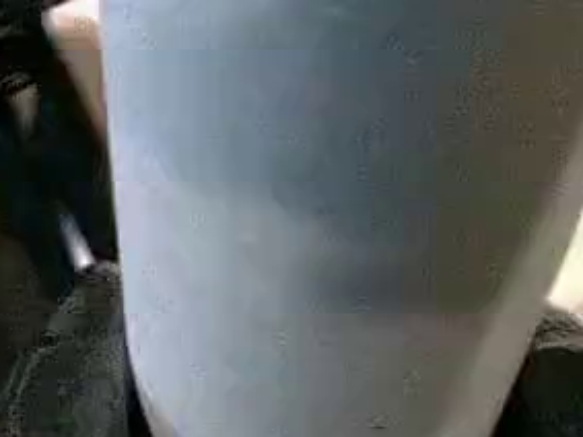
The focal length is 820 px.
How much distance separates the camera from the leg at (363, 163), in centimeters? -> 4.9 cm.
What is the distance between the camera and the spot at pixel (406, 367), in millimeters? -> 61 mm.
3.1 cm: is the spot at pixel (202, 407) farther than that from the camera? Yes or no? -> Yes.
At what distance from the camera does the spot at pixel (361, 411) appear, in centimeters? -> 6.3 cm.
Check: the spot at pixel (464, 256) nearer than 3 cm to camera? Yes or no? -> No.
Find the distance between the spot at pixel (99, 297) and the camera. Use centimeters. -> 8.0 cm.
